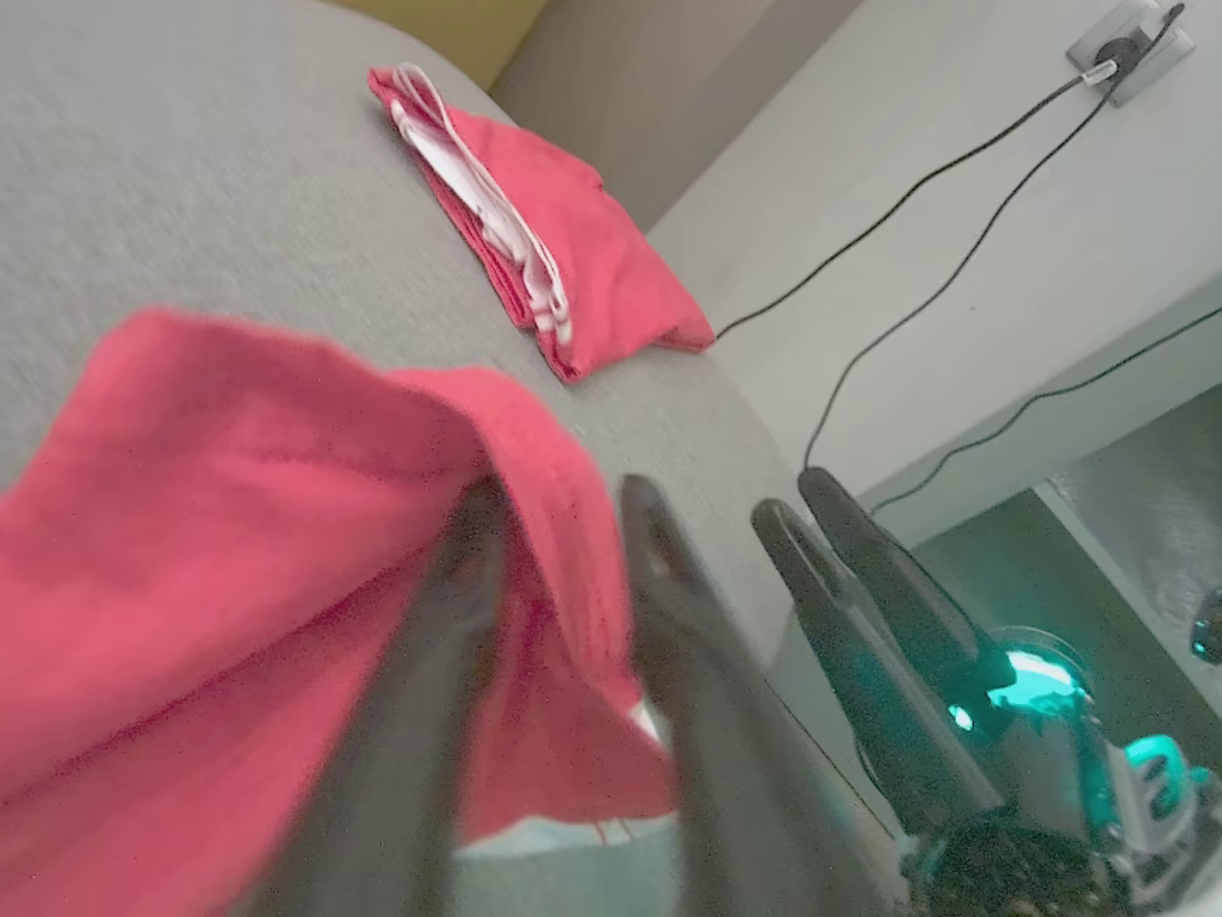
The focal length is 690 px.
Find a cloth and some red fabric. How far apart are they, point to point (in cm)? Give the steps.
Cloth: at (554, 288), depth ≈ 31.0 cm
Red fabric: at (69, 673), depth ≈ 11.9 cm
Offset in the image plane ≈ 14.0 cm
Depth offset = 31.0 − 11.9 = 19.1 cm
Total distance = √(offset in the image plane² + depth offset²) = √(14.0² + 19.1²) = 23.7 cm
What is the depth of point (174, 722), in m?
0.128
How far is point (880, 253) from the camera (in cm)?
89.9
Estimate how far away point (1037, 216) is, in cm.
80.3
